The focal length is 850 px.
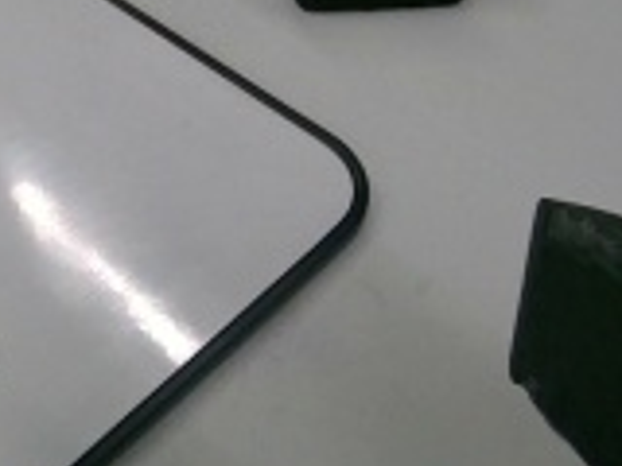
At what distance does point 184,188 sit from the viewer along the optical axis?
190 millimetres

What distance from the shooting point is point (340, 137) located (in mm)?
208

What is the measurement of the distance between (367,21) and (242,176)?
2.68 inches

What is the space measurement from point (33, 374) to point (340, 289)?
0.066 meters

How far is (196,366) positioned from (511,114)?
10.5 centimetres

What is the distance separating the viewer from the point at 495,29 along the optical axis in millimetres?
239

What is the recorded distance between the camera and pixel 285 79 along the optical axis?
0.218m

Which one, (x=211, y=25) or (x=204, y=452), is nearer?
(x=204, y=452)

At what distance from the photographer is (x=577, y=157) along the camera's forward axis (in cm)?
21.4

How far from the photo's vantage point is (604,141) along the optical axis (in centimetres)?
21.9

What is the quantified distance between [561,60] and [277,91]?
0.245 feet

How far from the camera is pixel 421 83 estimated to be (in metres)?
0.223

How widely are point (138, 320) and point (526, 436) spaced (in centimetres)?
7.5

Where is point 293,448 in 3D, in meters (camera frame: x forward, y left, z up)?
(0.162, 0.004, -0.040)

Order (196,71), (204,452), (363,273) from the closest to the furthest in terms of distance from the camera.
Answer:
(204,452) < (363,273) < (196,71)

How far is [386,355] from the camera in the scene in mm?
176

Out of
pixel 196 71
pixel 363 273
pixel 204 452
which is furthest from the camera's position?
pixel 196 71

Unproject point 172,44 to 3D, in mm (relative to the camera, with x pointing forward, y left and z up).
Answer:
(216, 36, 49)

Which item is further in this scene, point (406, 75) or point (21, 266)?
point (406, 75)

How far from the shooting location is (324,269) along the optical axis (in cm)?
18.5

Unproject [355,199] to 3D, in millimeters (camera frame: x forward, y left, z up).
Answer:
(194, -9, 8)

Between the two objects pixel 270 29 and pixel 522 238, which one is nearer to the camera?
pixel 522 238
